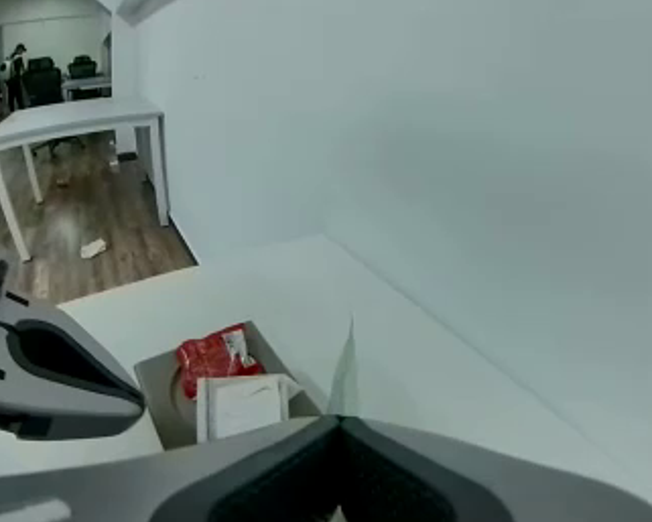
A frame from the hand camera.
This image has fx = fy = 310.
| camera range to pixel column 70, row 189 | 7.6 feet. |
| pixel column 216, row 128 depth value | 3.2 feet. |
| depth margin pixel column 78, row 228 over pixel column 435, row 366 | 4.9 feet. |
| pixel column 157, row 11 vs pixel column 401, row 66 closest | Pixel column 401, row 66. |
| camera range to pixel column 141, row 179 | 8.5 feet. |
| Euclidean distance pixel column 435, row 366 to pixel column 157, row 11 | 7.5 feet. |
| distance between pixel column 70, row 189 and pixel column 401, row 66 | 10.2 feet. |
